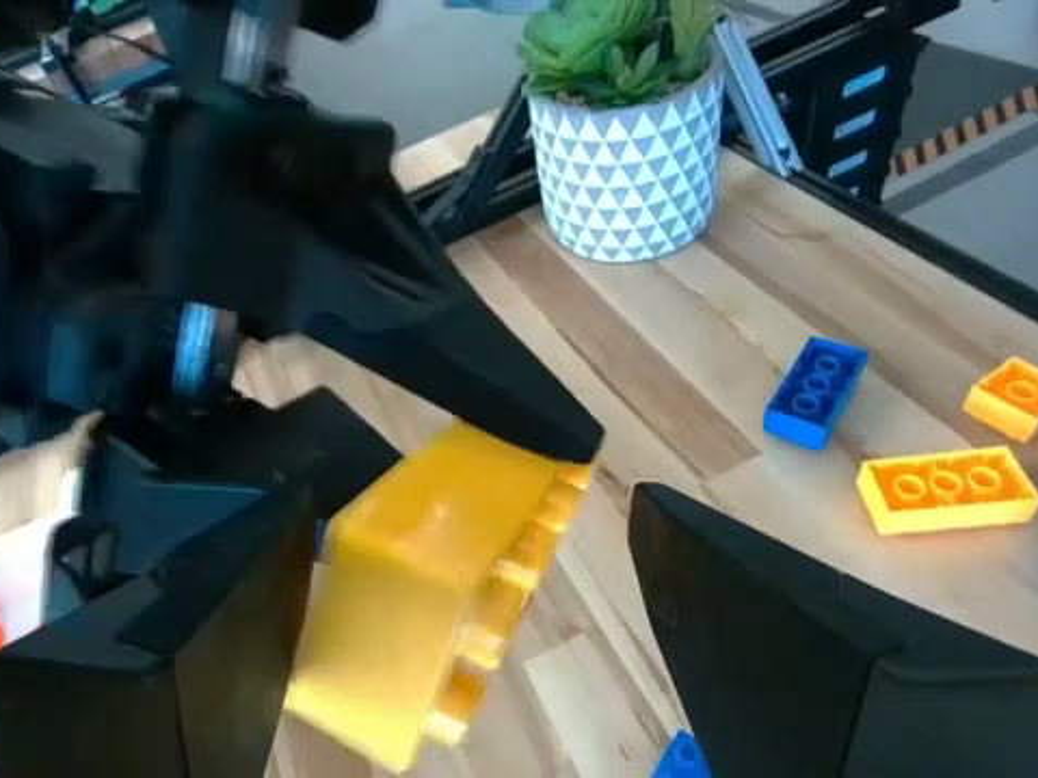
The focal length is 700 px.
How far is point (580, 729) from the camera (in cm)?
32.2
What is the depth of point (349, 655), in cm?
10.5
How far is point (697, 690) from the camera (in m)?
0.09
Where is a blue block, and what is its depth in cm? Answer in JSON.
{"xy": [818, 385], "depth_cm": 38.8}
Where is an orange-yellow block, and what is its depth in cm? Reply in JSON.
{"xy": [444, 539], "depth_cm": 10.9}
